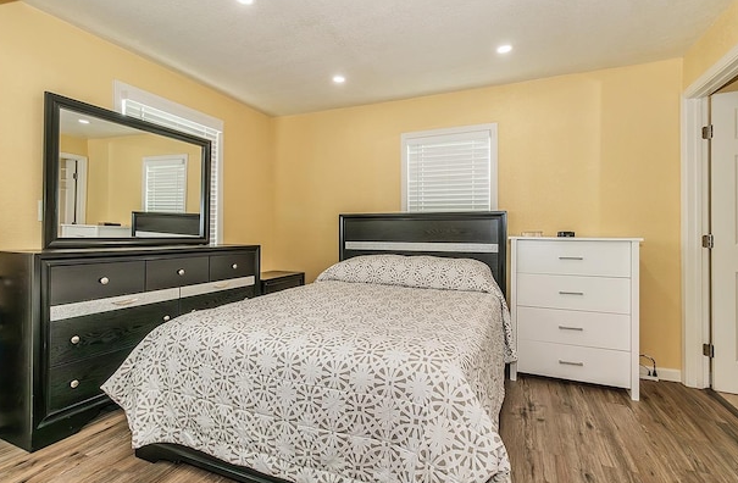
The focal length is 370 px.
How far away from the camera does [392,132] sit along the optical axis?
370 cm

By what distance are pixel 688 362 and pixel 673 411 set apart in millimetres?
598

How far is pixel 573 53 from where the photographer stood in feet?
8.77

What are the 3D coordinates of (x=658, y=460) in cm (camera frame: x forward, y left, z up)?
(178, -141, -107)

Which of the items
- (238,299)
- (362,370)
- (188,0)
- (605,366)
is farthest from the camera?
(238,299)

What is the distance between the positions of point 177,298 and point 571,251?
2.85m

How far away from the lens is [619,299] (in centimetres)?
256

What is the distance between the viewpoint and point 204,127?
11.2 feet

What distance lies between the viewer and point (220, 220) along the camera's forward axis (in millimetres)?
3606

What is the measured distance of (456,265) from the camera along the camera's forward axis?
288 centimetres

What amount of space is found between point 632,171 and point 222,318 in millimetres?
3126

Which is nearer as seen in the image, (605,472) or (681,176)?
(605,472)

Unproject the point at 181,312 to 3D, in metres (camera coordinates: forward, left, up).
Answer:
(2.61, 1.32, -0.50)

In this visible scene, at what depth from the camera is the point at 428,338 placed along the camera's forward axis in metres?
1.50

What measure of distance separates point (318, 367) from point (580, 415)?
71.3 inches

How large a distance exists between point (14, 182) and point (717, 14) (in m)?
4.27

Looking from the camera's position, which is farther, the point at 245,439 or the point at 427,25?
the point at 427,25

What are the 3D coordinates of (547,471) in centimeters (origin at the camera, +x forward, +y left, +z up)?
(170, -83, -107)

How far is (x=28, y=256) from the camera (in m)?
1.84

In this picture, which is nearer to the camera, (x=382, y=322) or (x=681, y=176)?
(x=382, y=322)

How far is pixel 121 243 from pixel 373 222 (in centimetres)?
206

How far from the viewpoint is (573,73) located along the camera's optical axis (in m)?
3.03

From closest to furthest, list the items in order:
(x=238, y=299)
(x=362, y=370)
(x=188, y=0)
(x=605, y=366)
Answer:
(x=362, y=370), (x=188, y=0), (x=605, y=366), (x=238, y=299)
